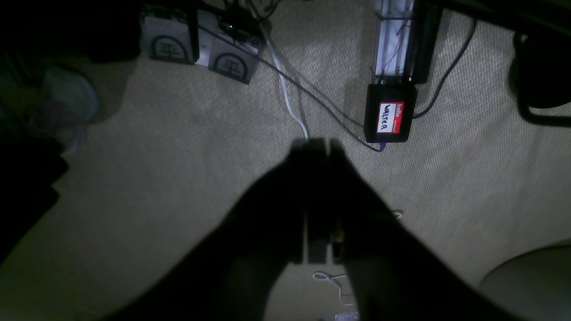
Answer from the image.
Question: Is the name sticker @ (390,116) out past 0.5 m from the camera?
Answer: yes

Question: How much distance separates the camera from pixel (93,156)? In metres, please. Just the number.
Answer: 0.829

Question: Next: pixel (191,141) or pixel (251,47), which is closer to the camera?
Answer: pixel (251,47)

